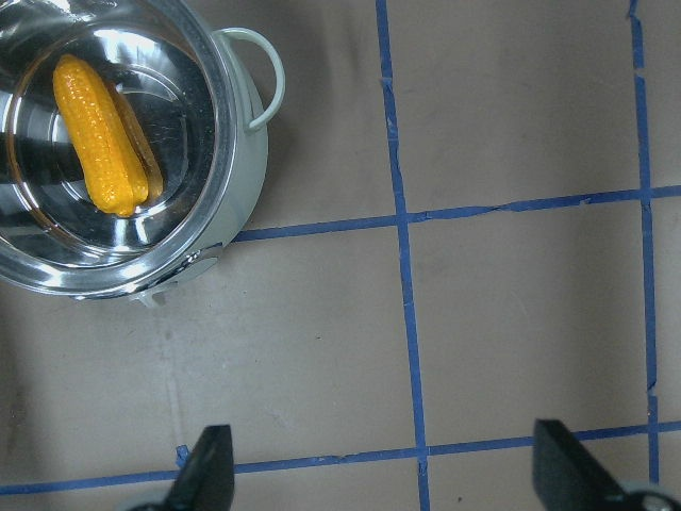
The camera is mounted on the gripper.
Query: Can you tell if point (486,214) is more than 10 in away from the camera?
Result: Yep.
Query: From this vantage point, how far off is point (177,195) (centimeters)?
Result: 44.1 cm.
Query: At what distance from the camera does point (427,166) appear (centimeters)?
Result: 47.6 cm.
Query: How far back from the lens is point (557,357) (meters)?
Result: 0.495 m.
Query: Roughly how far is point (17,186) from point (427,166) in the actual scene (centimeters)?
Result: 35.8 cm.
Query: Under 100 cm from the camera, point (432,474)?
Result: Yep.
